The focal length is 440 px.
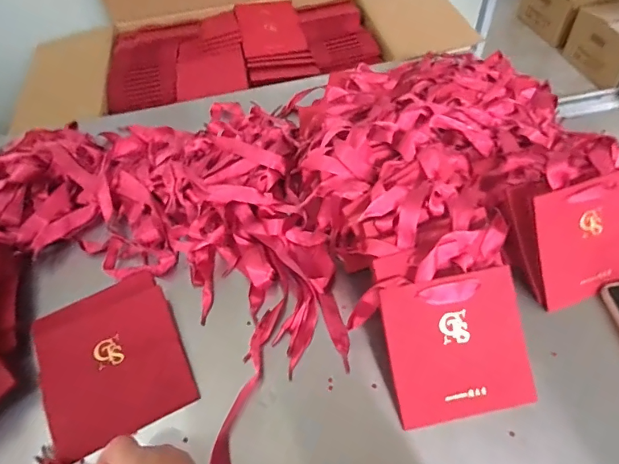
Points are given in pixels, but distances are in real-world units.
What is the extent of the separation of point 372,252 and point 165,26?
83.3cm

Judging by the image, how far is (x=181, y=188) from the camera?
585 millimetres

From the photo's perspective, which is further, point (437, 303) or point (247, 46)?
point (247, 46)

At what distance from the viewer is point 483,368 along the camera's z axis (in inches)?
17.78

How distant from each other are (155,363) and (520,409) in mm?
384

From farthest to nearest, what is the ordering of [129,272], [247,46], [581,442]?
[247,46] → [129,272] → [581,442]

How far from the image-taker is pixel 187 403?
475 millimetres

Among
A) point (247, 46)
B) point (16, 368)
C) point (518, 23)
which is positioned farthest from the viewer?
point (518, 23)

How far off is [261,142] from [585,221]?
432 mm

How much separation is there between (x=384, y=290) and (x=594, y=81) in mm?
2194

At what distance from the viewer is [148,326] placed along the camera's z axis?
0.511m

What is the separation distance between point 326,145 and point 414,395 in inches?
11.65

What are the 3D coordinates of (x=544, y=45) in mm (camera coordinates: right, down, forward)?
(1257, -1000, 2259)

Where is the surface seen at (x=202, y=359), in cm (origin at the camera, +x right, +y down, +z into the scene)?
(-11.8, 14.0, 49.8)

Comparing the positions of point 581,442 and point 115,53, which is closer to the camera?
point 581,442

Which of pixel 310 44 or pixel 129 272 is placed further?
pixel 310 44

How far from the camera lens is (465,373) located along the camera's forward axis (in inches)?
17.81

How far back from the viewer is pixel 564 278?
1.652ft

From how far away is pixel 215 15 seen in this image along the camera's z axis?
1.025m

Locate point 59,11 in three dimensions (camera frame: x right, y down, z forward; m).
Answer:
(-0.688, -0.609, 1.197)

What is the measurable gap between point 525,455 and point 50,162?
65.5cm

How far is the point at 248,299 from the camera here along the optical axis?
538 mm

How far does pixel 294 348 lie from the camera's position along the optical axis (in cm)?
49.7
